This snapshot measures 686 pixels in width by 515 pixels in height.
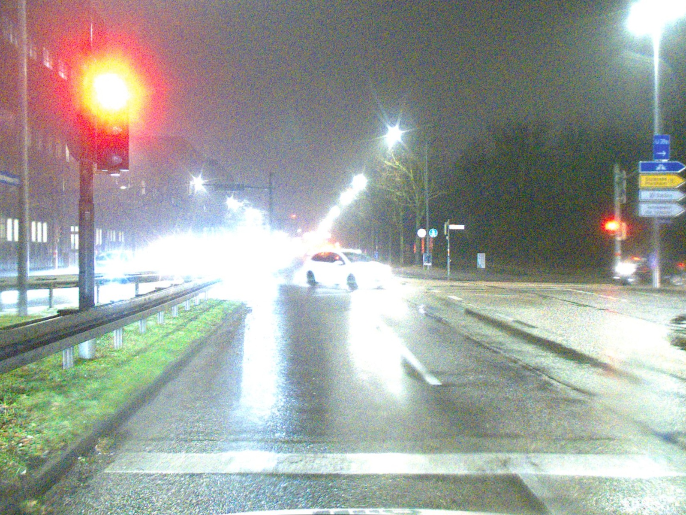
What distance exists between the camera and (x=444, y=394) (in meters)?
7.72

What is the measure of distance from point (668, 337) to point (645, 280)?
67.7ft

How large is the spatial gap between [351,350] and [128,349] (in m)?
3.49

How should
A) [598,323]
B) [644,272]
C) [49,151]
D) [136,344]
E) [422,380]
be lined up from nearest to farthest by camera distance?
[422,380] < [136,344] < [598,323] < [644,272] < [49,151]

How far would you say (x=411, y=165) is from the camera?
5758 cm

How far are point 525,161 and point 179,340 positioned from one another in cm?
6391

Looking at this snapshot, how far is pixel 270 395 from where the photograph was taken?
7532 mm

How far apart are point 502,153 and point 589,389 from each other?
63.7 meters

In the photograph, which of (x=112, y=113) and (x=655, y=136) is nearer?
(x=112, y=113)

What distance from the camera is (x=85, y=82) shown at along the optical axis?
850 centimetres

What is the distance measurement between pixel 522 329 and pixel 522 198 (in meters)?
52.5

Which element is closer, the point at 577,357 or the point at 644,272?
the point at 577,357

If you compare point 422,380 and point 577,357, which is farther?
point 577,357

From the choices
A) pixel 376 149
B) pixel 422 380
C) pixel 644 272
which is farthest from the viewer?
pixel 376 149

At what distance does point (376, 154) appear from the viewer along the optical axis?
57.9 metres

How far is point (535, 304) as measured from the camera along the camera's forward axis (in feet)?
63.1

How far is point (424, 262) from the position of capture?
174 feet

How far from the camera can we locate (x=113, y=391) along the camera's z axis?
21.5 feet

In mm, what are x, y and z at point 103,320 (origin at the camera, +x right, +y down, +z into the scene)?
(-2613, 654, 7535)

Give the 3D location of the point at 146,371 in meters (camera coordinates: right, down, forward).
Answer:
(-2.22, 1.23, 7.78)

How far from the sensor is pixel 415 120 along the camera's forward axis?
193ft

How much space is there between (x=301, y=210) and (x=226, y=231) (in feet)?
15.4

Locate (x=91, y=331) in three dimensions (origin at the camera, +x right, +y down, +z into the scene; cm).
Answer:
(-255, 72, 699)
